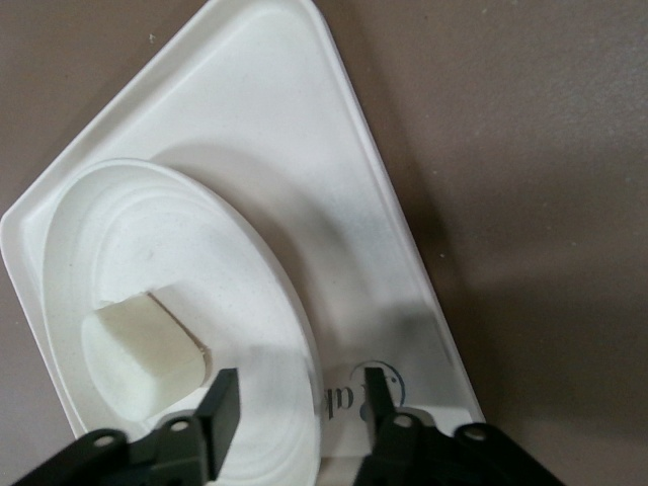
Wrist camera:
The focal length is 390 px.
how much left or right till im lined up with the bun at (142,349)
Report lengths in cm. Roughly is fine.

left by 8 centimetres

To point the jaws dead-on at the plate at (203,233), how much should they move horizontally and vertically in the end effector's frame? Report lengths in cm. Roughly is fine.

left by 5 centimetres; up by 6 centimetres

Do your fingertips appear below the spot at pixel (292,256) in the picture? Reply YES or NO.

YES

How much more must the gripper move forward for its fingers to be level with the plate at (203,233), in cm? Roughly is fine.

4 centimetres

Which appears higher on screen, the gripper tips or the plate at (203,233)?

the plate at (203,233)

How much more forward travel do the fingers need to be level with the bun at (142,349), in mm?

25 millimetres

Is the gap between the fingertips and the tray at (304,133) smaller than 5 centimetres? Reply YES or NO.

NO

